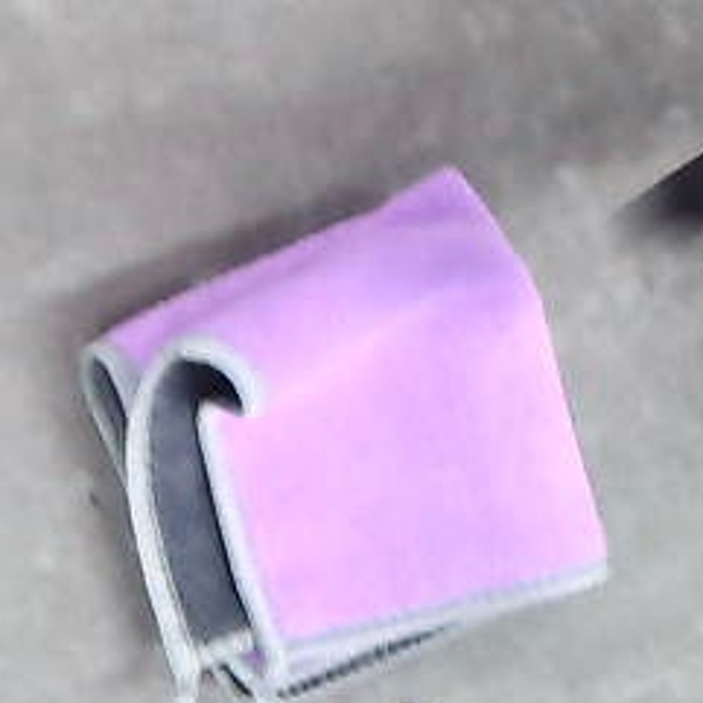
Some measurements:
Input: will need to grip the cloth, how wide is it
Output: 0.13 m
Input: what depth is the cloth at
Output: 0.36 m
